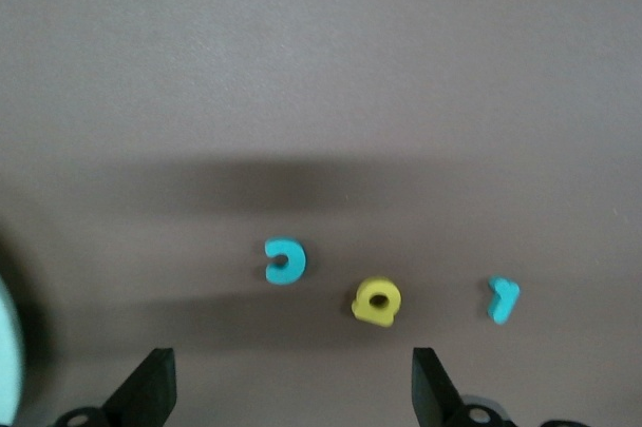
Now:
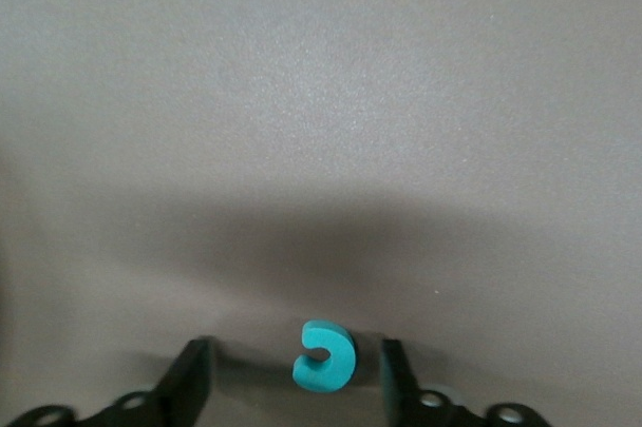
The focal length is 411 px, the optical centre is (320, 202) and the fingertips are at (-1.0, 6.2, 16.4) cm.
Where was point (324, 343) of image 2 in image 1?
[282, 251]
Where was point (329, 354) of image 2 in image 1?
[287, 258]
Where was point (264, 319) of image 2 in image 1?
[237, 242]
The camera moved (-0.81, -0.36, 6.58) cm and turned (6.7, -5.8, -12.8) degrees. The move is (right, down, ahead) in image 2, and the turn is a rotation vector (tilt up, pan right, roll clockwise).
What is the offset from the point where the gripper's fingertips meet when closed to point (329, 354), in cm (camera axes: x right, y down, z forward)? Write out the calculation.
Same point in image 1: (287, 258)
Lens distortion: small
With the camera's turn undone = (287, 258) rotated by (-6.7, 5.8, 12.8) degrees = (311, 303)
Disparity in y = 303 - 354 = -51 px
Pixels from centre = 303 - 202 = 101 px
Depth = (focal length · move down - pixels from centre · move ahead) / disparity = (411 · (-0.36) - 101 · 6.58) / (-51) = (-147.96 - 664.58) / (-51) = -812.54 / (-51) = 15.9 cm
Right of the camera = (x - centre x) · depth / focal length = (329 - 320) · 15.9 / 411 = 0.3 cm
Down from the camera = (y - centre y) · depth / focal length = (354 - 202) · 15.9 / 411 = 5.9 cm
From the fingertips = (right, down, depth) - fingertips = (0.3, 5.9, 15.9) - (-1.0, 6.2, 16.4) = (1.3, -0.3, -0.5) cm
If I closed now, would that point be between the fingertips? yes
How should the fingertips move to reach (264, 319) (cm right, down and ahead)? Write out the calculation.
Same point in image 1: (237, 242)
Lens distortion: small
With the camera's turn undone = (237, 242) rotated by (-6.7, 5.8, 12.8) degrees = (266, 275)
Disparity in y = 275 - 319 = -44 px
Pixels from centre = 275 - 202 = 73 px
Depth = (focal length · move down - pixels from centre · move ahead) / disparity = (411 · (-0.36) - 73 · 6.58) / (-44) = (-147.96 - 480.34) / (-44) = -628.3 / (-44) = 14.3 cm
Right of the camera = (x - centre x) · depth / focal length = (264 - 320) · 14.3 / 411 = -1.9 cm
Down from the camera = (y - centre y) · depth / focal length = (319 - 202) · 14.3 / 411 = 4.1 cm
From the fingertips = (right, down, depth) - fingertips = (-1.9, 4.1, 14.3) - (-1.0, 6.2, 16.4) = (-0.9, -2.1, -2.1) cm
If I closed now, would that point be between the fingertips? no
